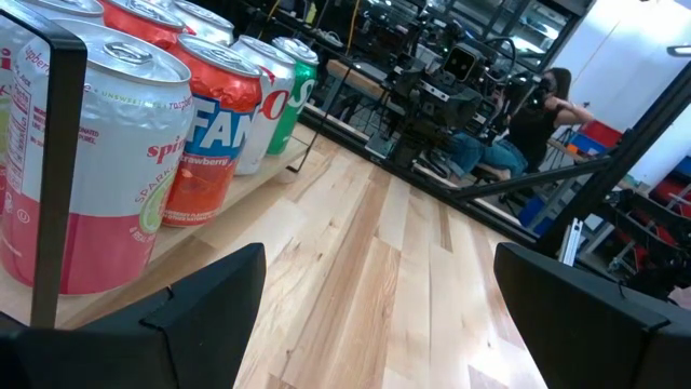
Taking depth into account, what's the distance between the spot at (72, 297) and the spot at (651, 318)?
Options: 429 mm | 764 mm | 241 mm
241 mm
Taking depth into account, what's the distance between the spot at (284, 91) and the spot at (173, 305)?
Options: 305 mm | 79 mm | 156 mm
305 mm
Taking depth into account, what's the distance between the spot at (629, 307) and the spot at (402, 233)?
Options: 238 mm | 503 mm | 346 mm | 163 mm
503 mm
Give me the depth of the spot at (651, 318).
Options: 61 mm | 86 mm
61 mm
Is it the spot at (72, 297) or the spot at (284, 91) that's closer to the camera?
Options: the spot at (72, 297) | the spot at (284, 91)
the spot at (72, 297)
